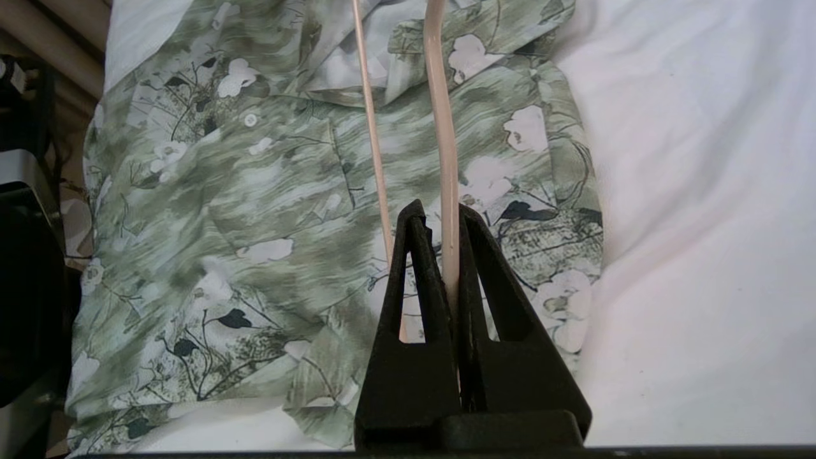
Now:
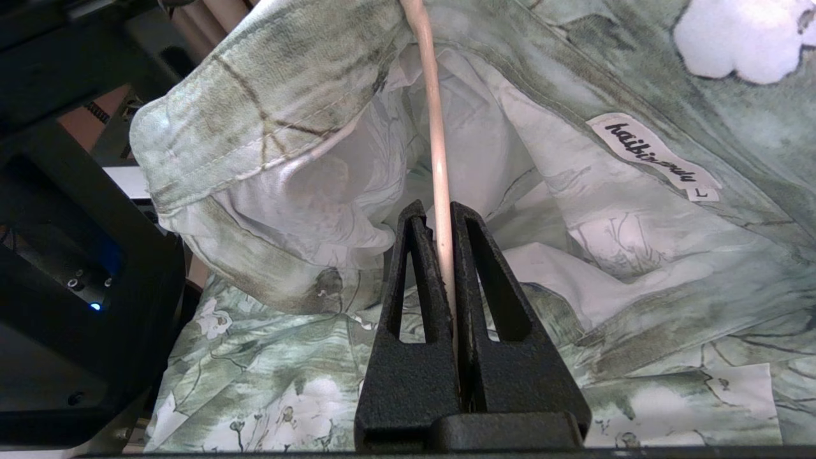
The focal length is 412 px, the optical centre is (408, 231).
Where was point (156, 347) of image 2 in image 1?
[54, 320]
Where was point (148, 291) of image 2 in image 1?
[25, 269]
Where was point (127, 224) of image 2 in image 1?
out of view
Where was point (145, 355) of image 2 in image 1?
[45, 328]
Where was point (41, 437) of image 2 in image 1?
out of view
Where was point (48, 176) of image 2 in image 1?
out of view
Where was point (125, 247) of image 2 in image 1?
out of view
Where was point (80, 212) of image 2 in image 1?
out of view
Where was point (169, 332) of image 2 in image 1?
[65, 306]
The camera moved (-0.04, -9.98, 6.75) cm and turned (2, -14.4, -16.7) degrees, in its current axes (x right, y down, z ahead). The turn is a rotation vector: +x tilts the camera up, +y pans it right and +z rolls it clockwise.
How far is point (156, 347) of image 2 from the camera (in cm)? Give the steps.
Same point in image 1: (54, 320)
Lens distortion: small
With the camera's turn undone = (54, 320) rotated by (-2, 14.4, 16.7) degrees = (193, 244)
Parallax in y = 244 - 347 = -103 px
Pixels from centre = 244 - 231 = 13 px
Depth = (focal length * move down - pixels from centre * move ahead) / parallax = (412 * (-9.98) - 13 * 6.75) / (-103) = (-4111.76 - 87.75) / (-103) = -4199.51 / (-103) = 40.8 cm
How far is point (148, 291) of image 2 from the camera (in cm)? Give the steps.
Same point in image 1: (25, 269)
Lens distortion: small
With the camera's turn undone = (25, 269) rotated by (-2, 14.4, 16.7) degrees = (186, 196)
Parallax in y = 196 - 291 = -95 px
Pixels from centre = 196 - 231 = -35 px
Depth = (focal length * move down - pixels from centre * move ahead) / parallax = (412 * (-9.98) - (-35) * 6.75) / (-95) = (-4111.76 - (-236.25)) / (-95) = -3875.51 / (-95) = 40.8 cm
